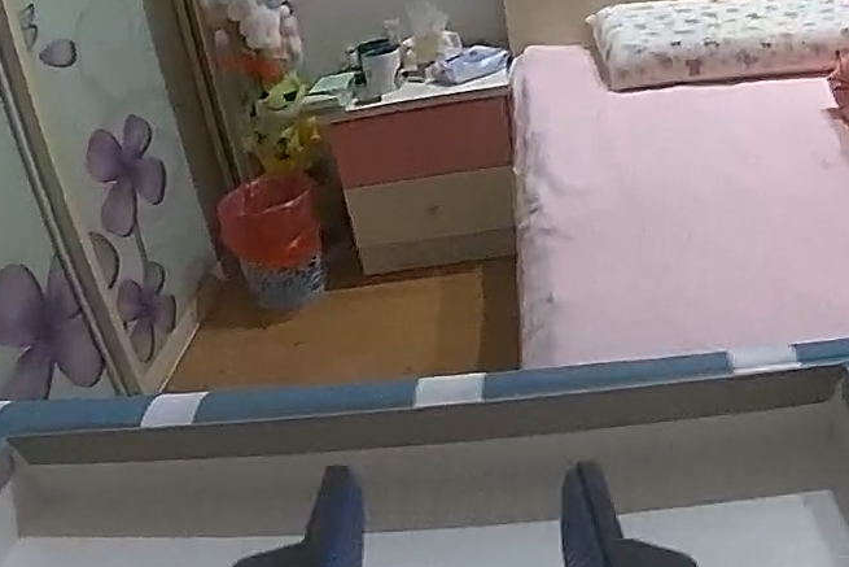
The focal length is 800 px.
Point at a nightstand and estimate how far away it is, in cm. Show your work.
Pixel: (418, 153)
Opposite edges: (414, 82), (439, 264)
Apparent size = √((439 − 414)² + (264 − 82)²) = 184 px
True size ≈ 46.0 cm
Depth = focal length × true size / apparent size = 800 × 46.0 / 184 = 200.0 cm
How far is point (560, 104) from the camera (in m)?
1.62
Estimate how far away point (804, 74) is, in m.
1.57
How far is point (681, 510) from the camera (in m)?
0.25
